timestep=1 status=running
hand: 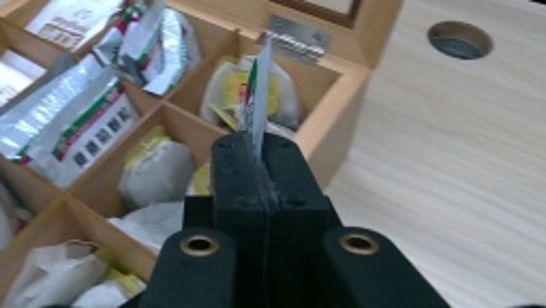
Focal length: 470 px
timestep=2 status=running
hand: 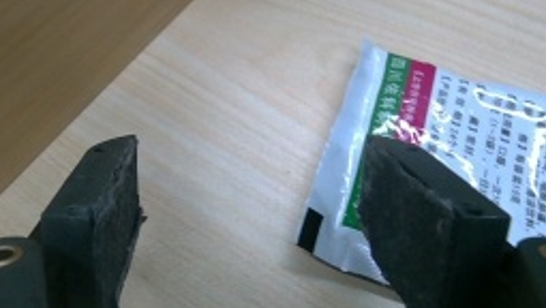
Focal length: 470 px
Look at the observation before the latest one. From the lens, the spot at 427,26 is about 406 millimetres away.
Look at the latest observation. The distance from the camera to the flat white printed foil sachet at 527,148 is 133 millimetres.
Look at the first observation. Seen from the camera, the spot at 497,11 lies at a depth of 424 millimetres.
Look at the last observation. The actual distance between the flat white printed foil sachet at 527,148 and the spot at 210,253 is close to 88 millimetres.
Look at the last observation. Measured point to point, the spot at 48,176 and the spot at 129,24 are 50 millimetres apart.
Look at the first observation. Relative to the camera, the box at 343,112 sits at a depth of 241 millimetres.
